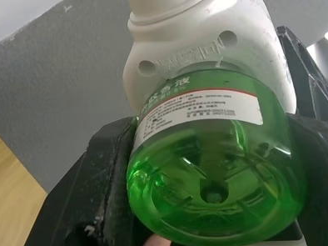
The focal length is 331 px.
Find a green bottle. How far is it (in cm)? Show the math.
Position in the image: (212, 176)
Edge pixels: (130, 157), (295, 157)
Apparent size = 295 − 130 = 165 px
Real size ≈ 3.7 cm
Depth = focal length × real size ÷ apparent size = 331 × 3.7 ÷ 165 = 7.4 cm
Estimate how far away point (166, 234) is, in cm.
8.1
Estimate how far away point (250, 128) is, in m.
0.07
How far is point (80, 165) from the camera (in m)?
0.07
